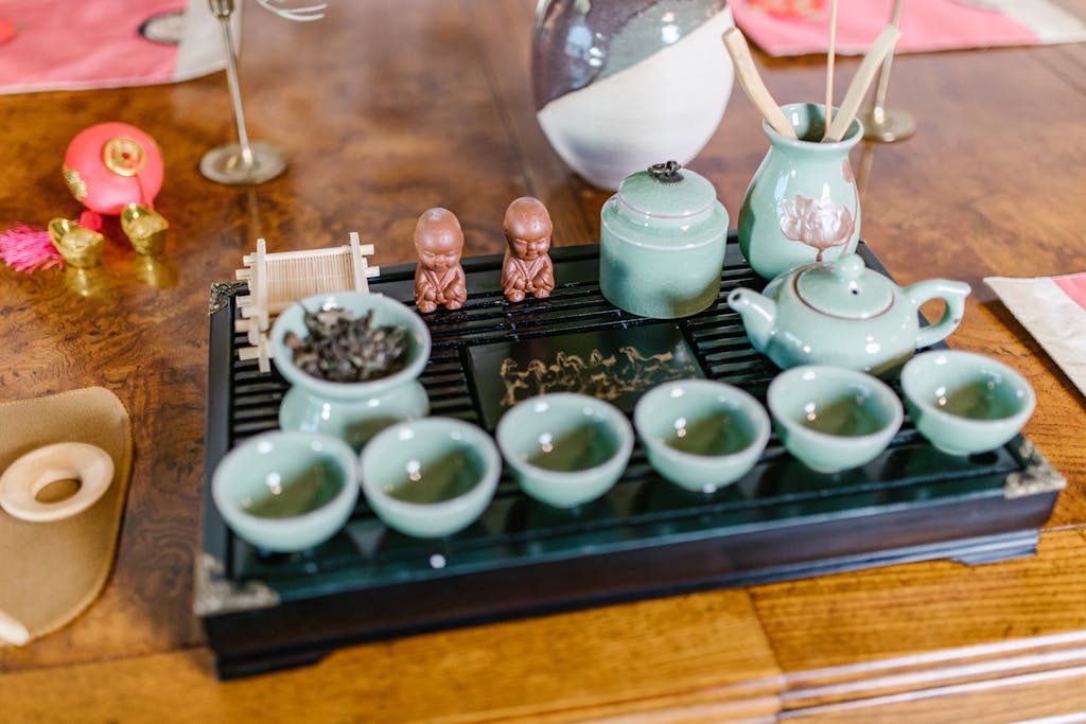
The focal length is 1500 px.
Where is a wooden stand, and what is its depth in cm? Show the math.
Pixel: (295, 285)
Opposite edges: (234, 324), (371, 244)
Size in the image = √((371 - 234)² + (324 - 244)²) = 159 px
True size ≈ 8.5 cm
Depth = focal length × true size / size in the image = 1500 × 8.5 / 159 = 80.2 cm
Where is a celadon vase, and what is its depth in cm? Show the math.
Pixel: (801, 196)
Opposite edges: (776, 275), (824, 107)
Size in the image = √((824 - 776)² + (275 - 107)²) = 175 px
True size ≈ 9.6 cm
Depth = focal length × true size / size in the image = 1500 × 9.6 / 175 = 82.3 cm
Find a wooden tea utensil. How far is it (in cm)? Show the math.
Pixel: (861, 84)
Opposite edges: (828, 142), (893, 27)
Size in the image = √((893 - 828)² + (142 - 27)²) = 132 px
True size ≈ 6.8 cm
Depth = focal length × true size / size in the image = 1500 × 6.8 / 132 = 77.3 cm
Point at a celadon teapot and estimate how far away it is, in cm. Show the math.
Pixel: (845, 315)
Opposite edges: (740, 315), (962, 313)
Size in the image = √((962 - 740)² + (315 - 313)²) = 222 px
True size ≈ 11.2 cm
Depth = focal length × true size / size in the image = 1500 × 11.2 / 222 = 75.7 cm
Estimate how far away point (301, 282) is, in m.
0.805
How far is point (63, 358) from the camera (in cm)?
85.2
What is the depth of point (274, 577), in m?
0.670
